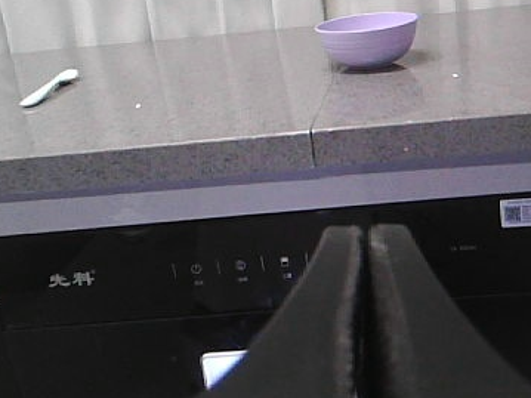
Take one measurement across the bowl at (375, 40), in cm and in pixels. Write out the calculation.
Real size ≈ 11.6 cm
Edge pixels: (323, 45), (412, 37)
Size in pixels = √((412 − 323)² + (45 − 37)²) = 89 px
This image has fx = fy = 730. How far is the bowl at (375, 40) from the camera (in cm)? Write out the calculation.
Distance from the camera = focal length × real size / size in pixels = 730 × 11.6 / 89 = 95.1 cm
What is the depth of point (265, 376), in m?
0.072
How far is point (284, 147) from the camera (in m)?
0.731
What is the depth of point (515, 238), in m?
0.765
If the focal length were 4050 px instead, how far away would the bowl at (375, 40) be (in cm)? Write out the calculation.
Distance from the camera = focal length × real size / size in pixels = 4050 × 11.6 / 89 = 527.9 cm
